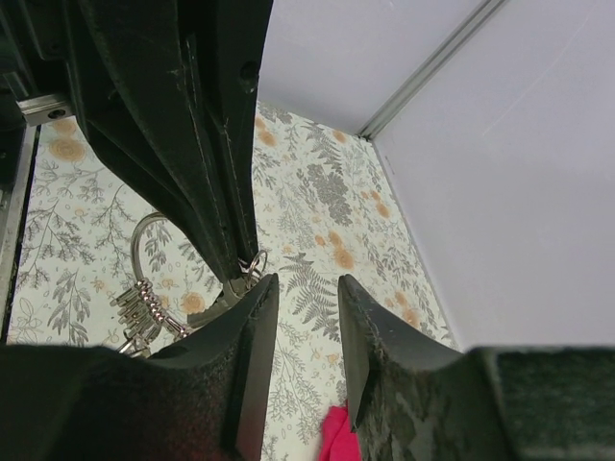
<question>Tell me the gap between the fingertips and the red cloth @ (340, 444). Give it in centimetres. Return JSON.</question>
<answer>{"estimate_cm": 39}</answer>
